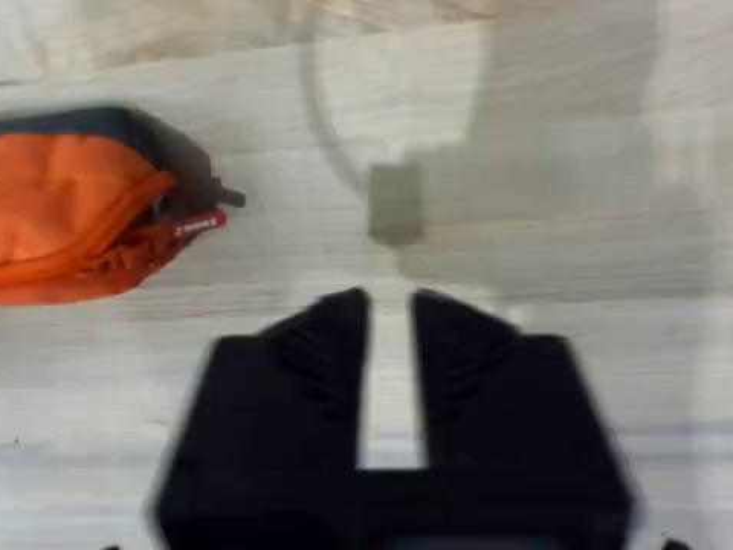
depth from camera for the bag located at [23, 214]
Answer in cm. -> 22.2
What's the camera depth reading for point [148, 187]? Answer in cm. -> 24.2
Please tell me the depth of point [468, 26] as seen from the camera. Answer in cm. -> 22.9
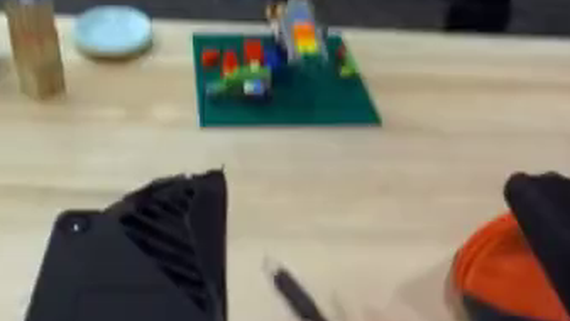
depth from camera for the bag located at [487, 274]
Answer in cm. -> 36.9
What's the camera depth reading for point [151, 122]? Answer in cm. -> 51.9
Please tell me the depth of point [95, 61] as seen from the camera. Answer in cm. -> 58.5
